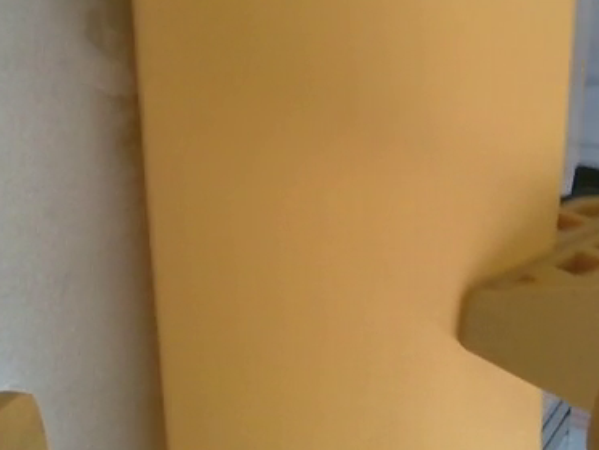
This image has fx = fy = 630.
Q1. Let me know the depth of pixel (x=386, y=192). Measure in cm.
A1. 14.1 centimetres

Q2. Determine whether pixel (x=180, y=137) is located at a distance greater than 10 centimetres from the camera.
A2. yes

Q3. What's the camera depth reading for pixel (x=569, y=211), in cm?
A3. 17.9 centimetres

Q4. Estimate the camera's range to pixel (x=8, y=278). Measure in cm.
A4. 15.9 centimetres

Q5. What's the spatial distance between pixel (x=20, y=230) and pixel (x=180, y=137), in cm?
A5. 4.9 centimetres

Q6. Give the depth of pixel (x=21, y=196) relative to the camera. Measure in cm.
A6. 15.8 centimetres

